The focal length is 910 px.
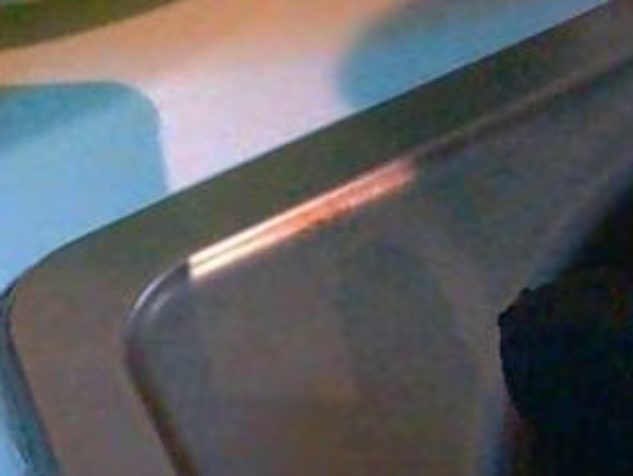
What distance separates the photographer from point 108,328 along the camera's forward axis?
15.7 cm

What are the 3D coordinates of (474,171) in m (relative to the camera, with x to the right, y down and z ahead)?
(0.029, -0.013, 0.177)

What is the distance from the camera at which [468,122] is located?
185mm

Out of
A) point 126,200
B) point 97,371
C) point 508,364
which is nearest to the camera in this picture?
point 508,364

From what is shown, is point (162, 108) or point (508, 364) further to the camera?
point (162, 108)

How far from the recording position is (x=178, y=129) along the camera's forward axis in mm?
198

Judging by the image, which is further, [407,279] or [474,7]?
[474,7]

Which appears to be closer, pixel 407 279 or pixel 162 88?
pixel 407 279

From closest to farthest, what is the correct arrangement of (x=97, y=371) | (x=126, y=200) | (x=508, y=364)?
1. (x=508, y=364)
2. (x=97, y=371)
3. (x=126, y=200)

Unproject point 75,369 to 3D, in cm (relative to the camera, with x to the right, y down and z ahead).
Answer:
(-4.1, 2.3, 15.1)

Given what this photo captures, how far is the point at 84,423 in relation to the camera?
0.469 ft

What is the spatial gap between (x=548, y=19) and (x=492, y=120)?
0.041 meters

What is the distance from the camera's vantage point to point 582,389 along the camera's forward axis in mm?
91

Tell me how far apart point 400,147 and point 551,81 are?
3.4 cm

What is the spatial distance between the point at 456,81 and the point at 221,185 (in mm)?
54

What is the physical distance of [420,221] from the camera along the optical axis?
17.0 cm

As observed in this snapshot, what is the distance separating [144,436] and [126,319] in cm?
2.5

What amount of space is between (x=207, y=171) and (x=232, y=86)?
2.8 cm

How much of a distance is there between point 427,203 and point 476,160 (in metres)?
0.014

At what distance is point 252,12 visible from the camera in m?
0.223

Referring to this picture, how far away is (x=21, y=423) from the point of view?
0.477 ft

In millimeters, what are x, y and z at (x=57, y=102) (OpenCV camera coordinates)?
(-62, -33, 210)

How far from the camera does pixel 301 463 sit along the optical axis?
135mm
